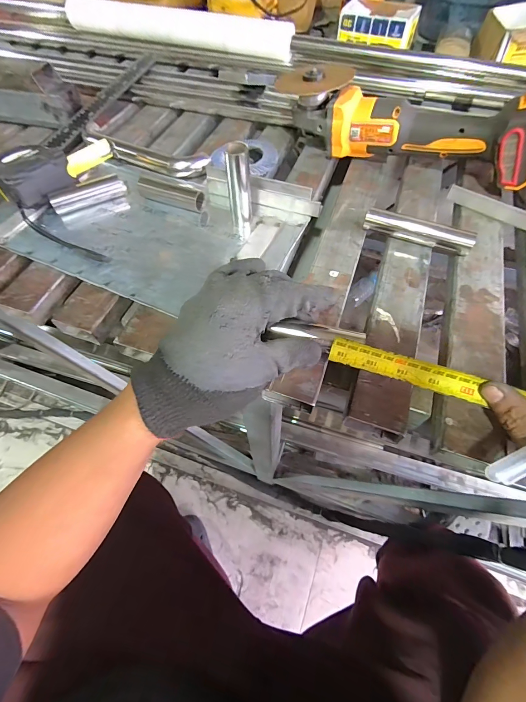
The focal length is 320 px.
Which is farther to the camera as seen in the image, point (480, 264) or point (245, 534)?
point (245, 534)

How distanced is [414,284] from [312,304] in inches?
5.92

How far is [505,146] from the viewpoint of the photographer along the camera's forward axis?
1.180 feet

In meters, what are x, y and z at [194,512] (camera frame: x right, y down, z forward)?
(-0.215, 0.510, 1.013)

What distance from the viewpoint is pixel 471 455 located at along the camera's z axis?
0.818 ft

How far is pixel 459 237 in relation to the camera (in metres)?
0.350

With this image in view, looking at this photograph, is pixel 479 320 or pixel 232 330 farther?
pixel 479 320

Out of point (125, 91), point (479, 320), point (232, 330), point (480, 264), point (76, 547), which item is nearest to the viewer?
point (232, 330)

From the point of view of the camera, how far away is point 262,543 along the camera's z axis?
0.963m

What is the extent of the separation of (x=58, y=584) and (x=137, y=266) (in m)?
0.312

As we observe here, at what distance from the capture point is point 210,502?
1021 mm

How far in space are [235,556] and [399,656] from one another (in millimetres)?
684

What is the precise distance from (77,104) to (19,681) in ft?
2.663

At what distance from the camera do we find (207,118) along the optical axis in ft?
1.761

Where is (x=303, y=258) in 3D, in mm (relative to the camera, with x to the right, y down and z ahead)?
(45, -103, 358)

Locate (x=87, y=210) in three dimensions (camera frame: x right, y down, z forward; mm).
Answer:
(-226, -180, 412)

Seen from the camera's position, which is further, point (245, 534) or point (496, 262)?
point (245, 534)

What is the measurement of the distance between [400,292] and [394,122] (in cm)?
22.7

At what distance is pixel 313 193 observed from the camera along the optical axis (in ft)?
1.363

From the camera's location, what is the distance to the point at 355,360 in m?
0.274

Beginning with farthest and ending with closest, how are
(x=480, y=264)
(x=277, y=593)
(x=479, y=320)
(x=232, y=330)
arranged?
1. (x=277, y=593)
2. (x=480, y=264)
3. (x=479, y=320)
4. (x=232, y=330)

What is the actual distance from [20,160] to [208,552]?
968 millimetres

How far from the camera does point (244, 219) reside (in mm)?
383
